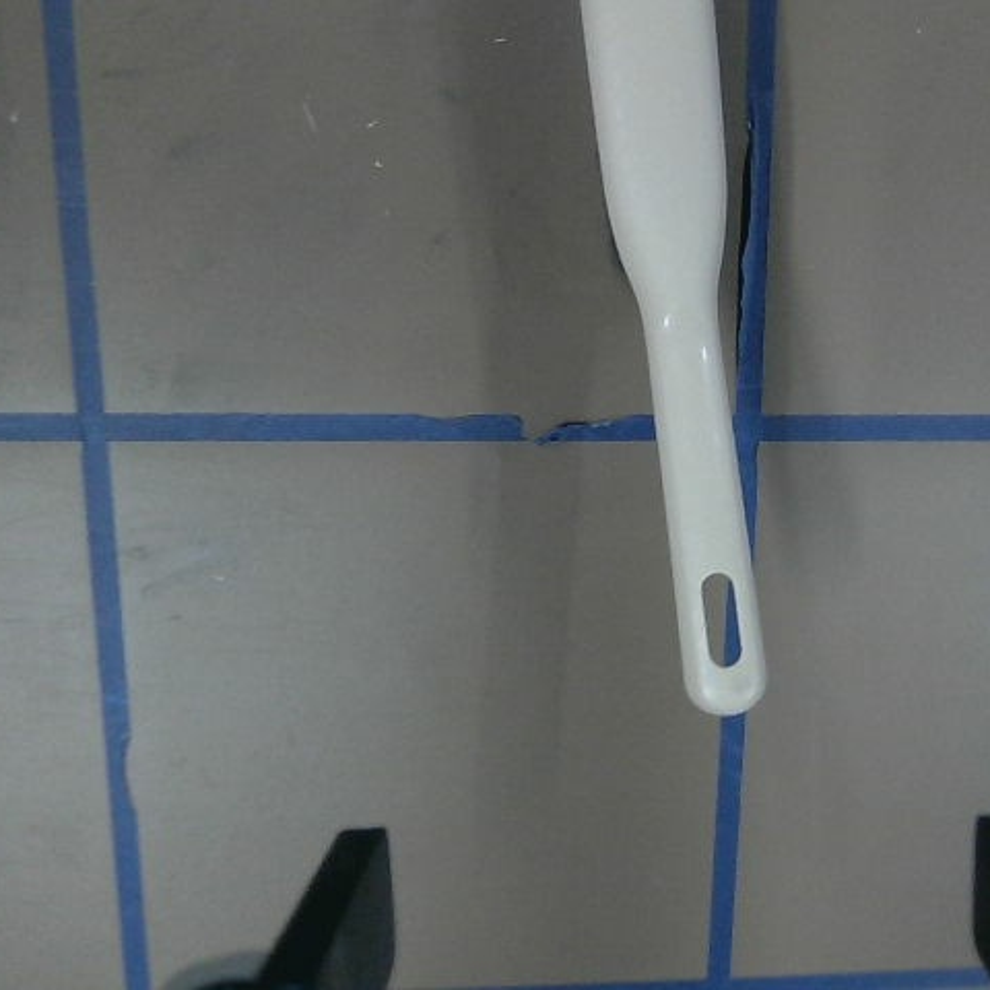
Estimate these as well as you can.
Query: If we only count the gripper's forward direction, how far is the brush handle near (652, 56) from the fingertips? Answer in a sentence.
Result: The forward distance from the fingertips along the gripper's axis to the brush handle near (652, 56) is 14.1 centimeters.
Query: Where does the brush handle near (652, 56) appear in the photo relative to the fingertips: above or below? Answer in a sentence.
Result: The brush handle near (652, 56) appears above the fingertips in the photo.
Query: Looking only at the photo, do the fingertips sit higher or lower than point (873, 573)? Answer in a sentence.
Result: The fingertips are lower in the photo.
